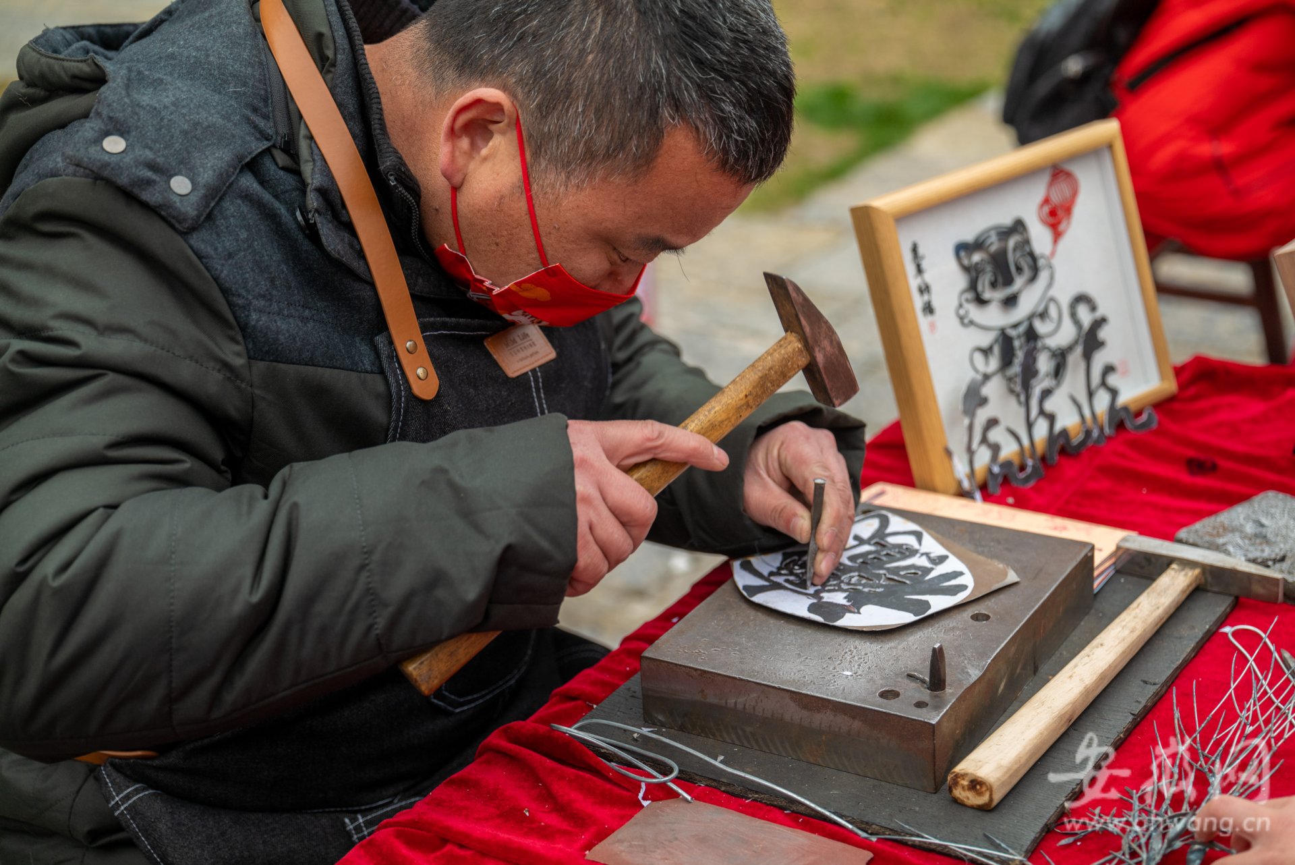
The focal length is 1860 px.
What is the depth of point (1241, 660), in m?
1.02
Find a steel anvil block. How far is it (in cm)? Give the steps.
Pixel: (872, 671)
Edge pixels: (647, 718), (1089, 608)
Size in the image = sqrt((1089 - 647)**2 + (718 - 608)**2) = 455 px
Physical size ~ 23.8 cm
Depth = focal length * physical size / size in the image = 1860 * 23.8 / 455 = 97.3 cm
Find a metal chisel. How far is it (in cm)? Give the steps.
Pixel: (813, 528)
Edge pixels: (807, 588), (820, 478)
Size in the image = sqrt((820 - 807)**2 + (588 - 478)**2) = 111 px
Physical size ~ 6.4 cm
Depth = focal length * physical size / size in the image = 1860 * 6.4 / 111 = 107.2 cm
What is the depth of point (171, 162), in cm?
96.4
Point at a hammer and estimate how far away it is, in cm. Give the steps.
Pixel: (703, 421)
Edge pixels: (416, 685), (827, 324)
Size in the image = sqrt((827 - 416)**2 + (685 - 324)**2) = 547 px
Physical size ~ 31.6 cm
Depth = focal length * physical size / size in the image = 1860 * 31.6 / 547 = 107.5 cm
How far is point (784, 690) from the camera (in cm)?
94.5
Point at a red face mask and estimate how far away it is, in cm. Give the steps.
Pixel: (534, 288)
Edge pixels: (451, 218), (591, 316)
Size in the image = sqrt((591 - 451)**2 + (316 - 218)**2) = 171 px
Physical size ~ 9.7 cm
Depth = focal length * physical size / size in the image = 1860 * 9.7 / 171 = 105.5 cm
